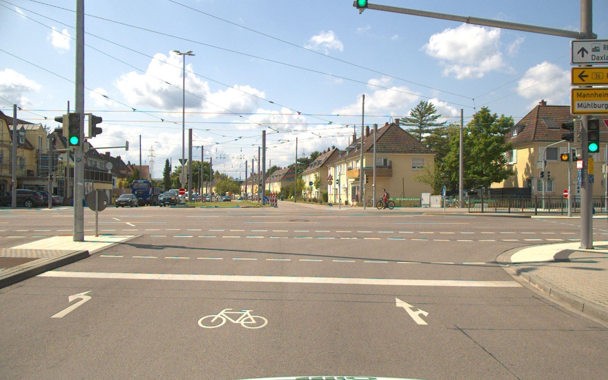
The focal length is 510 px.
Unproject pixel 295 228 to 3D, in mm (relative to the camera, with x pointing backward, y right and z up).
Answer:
(-17870, -456, -1392)

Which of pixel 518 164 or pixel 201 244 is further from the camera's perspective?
pixel 518 164

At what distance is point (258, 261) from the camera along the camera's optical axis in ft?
34.6

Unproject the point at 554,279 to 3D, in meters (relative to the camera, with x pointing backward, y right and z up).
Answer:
(-8.46, 4.07, -1.46)

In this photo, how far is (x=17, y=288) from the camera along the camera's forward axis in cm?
747

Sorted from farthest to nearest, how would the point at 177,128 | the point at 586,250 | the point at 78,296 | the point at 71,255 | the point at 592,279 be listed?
the point at 177,128 > the point at 586,250 > the point at 71,255 > the point at 592,279 > the point at 78,296

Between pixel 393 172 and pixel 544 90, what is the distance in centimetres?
5052

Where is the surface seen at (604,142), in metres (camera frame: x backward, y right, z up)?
(-49.69, 28.78, 4.11)

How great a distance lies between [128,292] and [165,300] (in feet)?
2.54

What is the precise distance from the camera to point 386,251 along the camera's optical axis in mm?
12397

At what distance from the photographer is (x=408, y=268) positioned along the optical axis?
10.1 m

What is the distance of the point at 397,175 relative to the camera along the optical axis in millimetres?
63589

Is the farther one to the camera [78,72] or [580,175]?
[580,175]

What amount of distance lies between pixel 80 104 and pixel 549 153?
46321mm

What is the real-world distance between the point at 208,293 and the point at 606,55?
37.6 feet

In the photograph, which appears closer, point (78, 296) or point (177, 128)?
point (78, 296)

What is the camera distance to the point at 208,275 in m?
8.80

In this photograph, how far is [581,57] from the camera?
12898 millimetres

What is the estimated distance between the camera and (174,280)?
8.40 metres

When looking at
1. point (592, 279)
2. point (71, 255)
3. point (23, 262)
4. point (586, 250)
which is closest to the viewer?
point (592, 279)

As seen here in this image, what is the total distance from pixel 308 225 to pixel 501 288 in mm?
10739

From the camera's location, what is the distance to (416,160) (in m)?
64.1

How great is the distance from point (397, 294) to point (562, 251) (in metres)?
6.87
